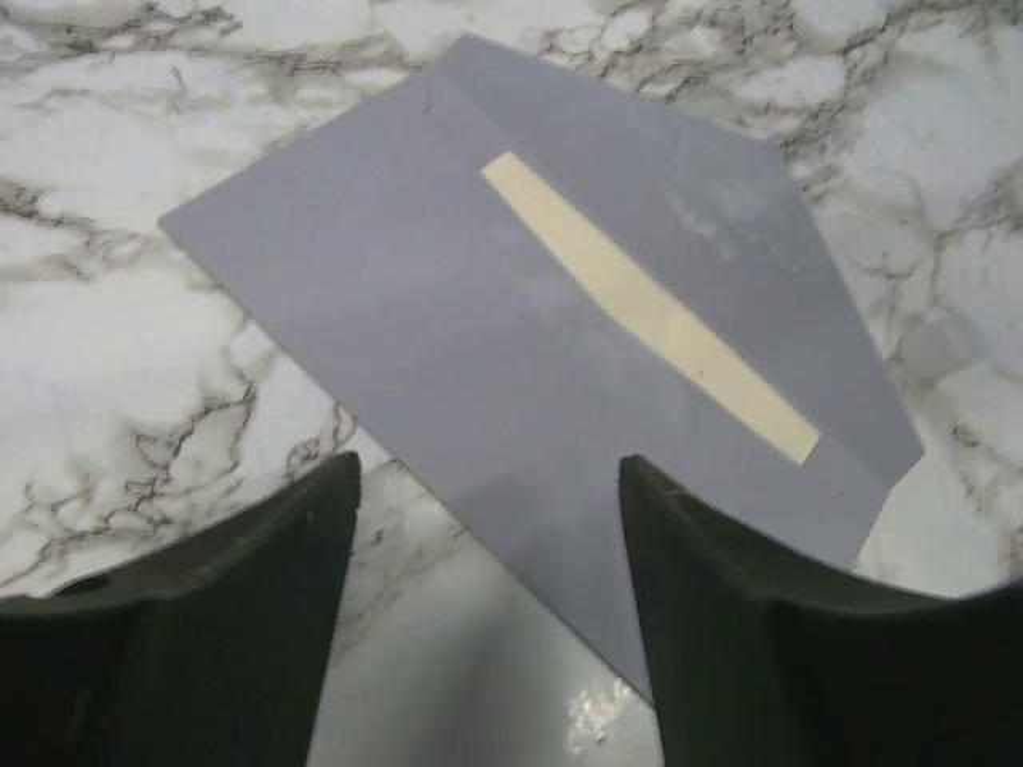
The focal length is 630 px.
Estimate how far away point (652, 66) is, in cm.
25.9
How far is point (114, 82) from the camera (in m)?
0.187
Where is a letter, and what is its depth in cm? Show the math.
Position in the image: (648, 307)
Edges: (486, 167), (808, 456)
Size in pixels = sqrt((808 - 486)**2 + (456 - 167)**2) = 433 px
True size ~ 14.6 cm
Distance = focal length * true size / size in pixels = 630 * 14.6 / 433 = 21.2 cm
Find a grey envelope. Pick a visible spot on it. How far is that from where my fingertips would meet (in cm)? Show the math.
Where the fingertips would meet: pixel (488, 470), depth ~ 14.9 cm
Grey envelope: pixel (480, 336), depth ~ 19.0 cm
Forward = object depth - fingertip depth = 19.0 - 14.9 = 4.1 cm
Right of the fingertips ~ -0.4 cm
Down from the fingertips ~ -3.5 cm
Total distance = sqrt(forward**2 + right**2 + down**2) = sqrt(4.1**2 + (-0.4)**2 + (-3.5)**2) = 5.4 cm
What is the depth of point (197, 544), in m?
0.091
